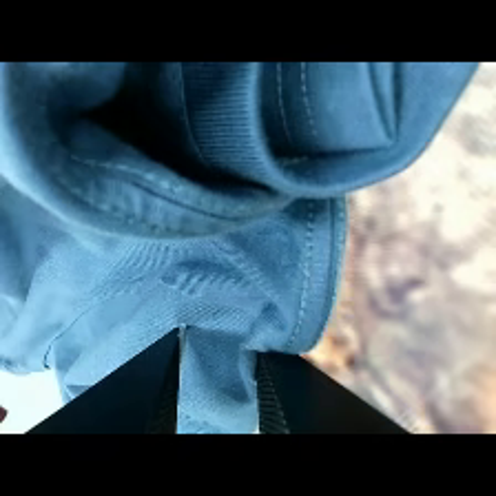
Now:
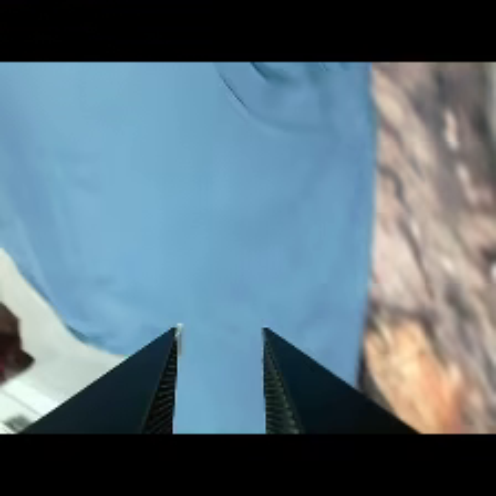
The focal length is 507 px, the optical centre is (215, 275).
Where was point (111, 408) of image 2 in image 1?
on the gripper
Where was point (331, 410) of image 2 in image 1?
on the gripper
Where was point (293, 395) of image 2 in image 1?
on the gripper
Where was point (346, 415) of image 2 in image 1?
on the gripper
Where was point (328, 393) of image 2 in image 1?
on the gripper
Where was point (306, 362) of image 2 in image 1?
on the gripper
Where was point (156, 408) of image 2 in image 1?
on the gripper
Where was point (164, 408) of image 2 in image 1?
on the gripper
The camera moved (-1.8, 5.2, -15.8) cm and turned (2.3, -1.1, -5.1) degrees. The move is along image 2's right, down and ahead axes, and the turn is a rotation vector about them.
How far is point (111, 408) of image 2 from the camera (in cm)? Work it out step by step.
Match in image 1: it moves with the camera, so can't triangulate
Depth ≈ 11.1 cm
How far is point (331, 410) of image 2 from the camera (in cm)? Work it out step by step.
Match in image 1: it moves with the camera, so can't triangulate
Depth ≈ 11.1 cm
